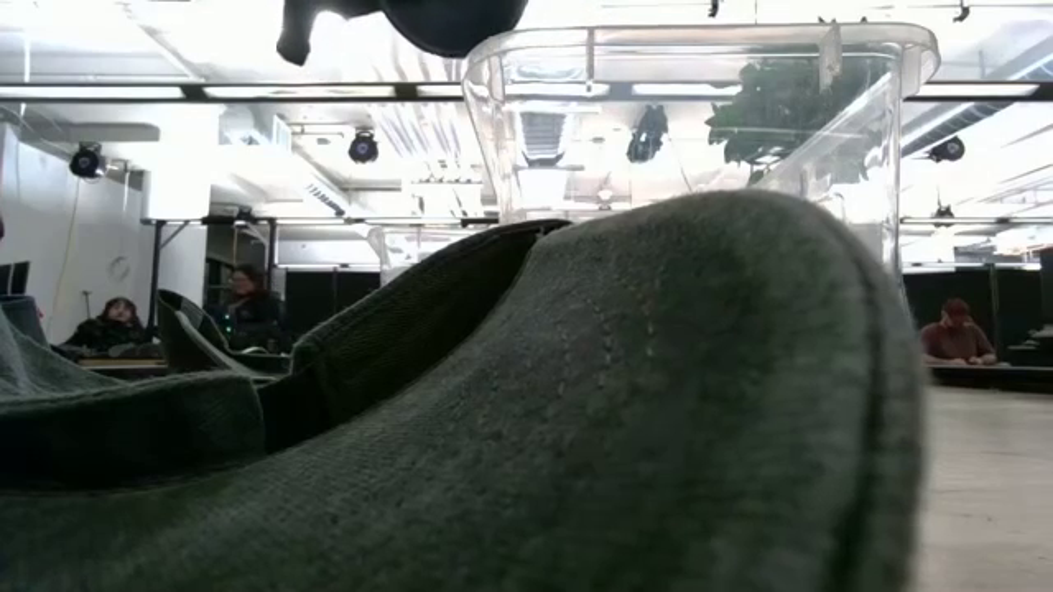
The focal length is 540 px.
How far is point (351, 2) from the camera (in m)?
0.463
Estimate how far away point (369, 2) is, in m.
0.475
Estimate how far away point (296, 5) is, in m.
0.483
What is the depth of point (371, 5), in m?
0.480
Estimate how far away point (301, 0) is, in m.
0.476
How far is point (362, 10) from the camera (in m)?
0.480
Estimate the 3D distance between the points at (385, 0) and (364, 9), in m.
0.021
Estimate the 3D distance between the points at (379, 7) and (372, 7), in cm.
0.7
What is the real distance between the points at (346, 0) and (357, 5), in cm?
1.0
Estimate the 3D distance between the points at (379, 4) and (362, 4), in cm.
1.7
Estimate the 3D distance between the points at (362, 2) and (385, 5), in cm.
2.7
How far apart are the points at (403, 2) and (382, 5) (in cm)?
2.3
